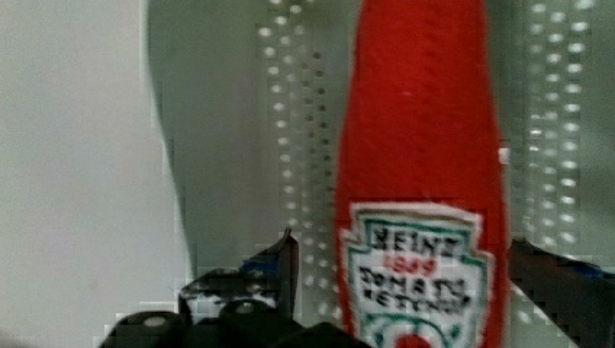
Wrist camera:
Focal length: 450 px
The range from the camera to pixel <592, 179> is 185mm.
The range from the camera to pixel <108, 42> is 195mm.
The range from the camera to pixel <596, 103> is 180mm.
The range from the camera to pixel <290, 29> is 192mm.
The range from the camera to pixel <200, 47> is 196mm.
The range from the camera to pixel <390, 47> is 153mm.
